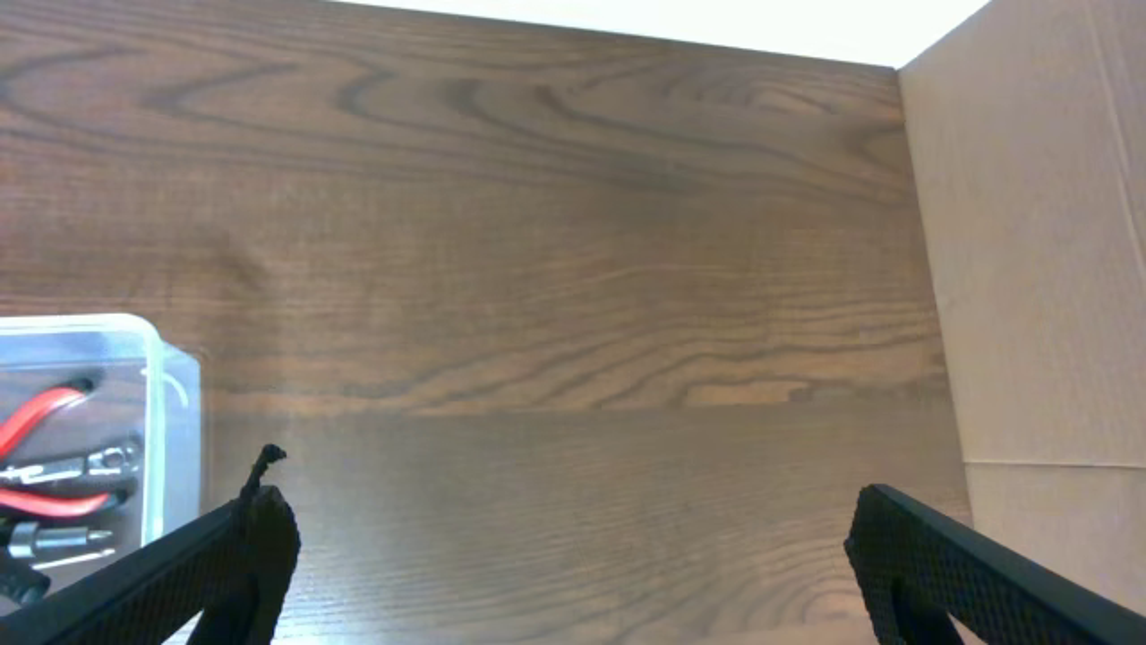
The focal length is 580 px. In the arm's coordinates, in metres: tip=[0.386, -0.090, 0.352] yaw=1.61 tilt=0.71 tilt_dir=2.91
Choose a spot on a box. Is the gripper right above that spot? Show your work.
Box: pixel (104, 352)
Where the gripper would land: (462, 482)
Error right in the image ≈ -0.239 m
Error up in the image ≈ 0.082 m
Image right, in the arm's axes = (cos(yaw), sin(yaw)) = (cos(1.61), sin(1.61)) = (-0.039, 0.999)
Image up, in the arm's axes = (-sin(yaw), cos(yaw)) = (-0.999, -0.039)
Move = error right × image right + error up × image up = -0.239 × (-0.039, 0.999) + 0.082 × (-0.999, -0.039) = (-0.073, -0.242) m
Target = tip + move = (0.386, -0.090) + (-0.073, -0.242) = (0.313, -0.332) m
Distance to move = √((-0.073)² + (-0.242)²) = 0.253 m
Lined up (within 0.02 m)? 0.253 ≥ 0.02, so no
